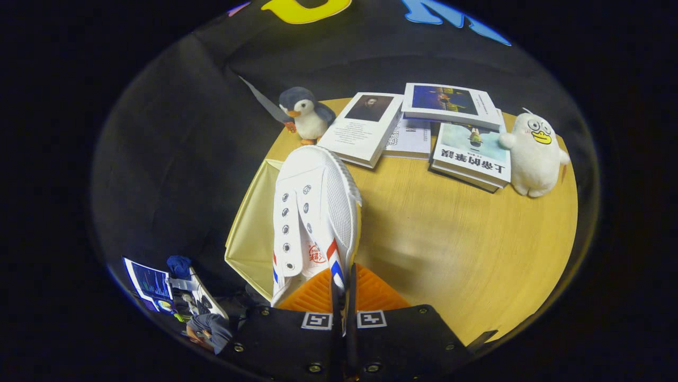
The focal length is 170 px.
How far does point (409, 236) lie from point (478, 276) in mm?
193

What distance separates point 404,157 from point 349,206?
0.350m

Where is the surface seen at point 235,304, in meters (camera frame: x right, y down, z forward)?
(-1.140, 1.280, 1.205)

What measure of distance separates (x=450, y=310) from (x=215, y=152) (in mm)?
1241

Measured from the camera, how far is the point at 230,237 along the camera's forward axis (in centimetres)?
31.0

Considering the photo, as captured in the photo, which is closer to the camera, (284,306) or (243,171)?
(284,306)

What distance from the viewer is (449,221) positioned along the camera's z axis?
1.051 ft

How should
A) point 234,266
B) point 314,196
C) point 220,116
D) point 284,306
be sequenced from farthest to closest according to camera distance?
1. point 220,116
2. point 234,266
3. point 314,196
4. point 284,306

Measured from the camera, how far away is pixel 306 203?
0.136m

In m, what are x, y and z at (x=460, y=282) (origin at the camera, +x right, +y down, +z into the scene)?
(0.236, 0.198, 0.258)

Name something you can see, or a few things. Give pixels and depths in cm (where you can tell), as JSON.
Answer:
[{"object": "storage box", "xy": [253, 223], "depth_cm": 35.5}, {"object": "white plush duck", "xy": [532, 154]}, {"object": "white canvas shoe", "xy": [313, 211], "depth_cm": 13.0}, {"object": "wooden table", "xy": [450, 249], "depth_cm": 29.7}, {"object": "plush penguin", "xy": [306, 113], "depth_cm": 43.4}]

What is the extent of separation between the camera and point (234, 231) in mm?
317

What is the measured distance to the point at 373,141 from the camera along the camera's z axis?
0.390 m

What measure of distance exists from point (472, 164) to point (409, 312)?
1.098 feet

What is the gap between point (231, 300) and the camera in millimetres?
1188

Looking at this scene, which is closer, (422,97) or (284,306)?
(284,306)

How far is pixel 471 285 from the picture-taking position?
242 millimetres

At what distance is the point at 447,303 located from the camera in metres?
0.247
